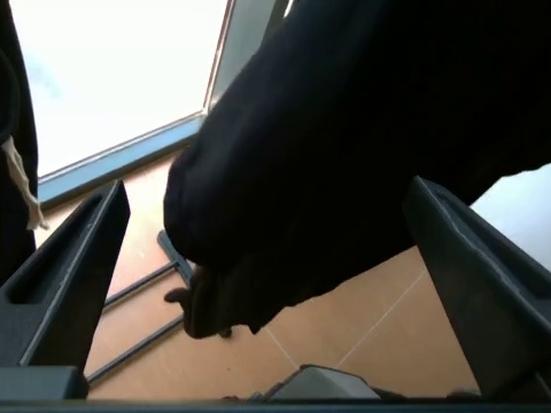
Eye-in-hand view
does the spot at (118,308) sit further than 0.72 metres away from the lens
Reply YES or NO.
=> YES
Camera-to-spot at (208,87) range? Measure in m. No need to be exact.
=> Roughly 1.4 metres
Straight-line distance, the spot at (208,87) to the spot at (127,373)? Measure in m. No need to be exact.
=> Roughly 1.0 metres
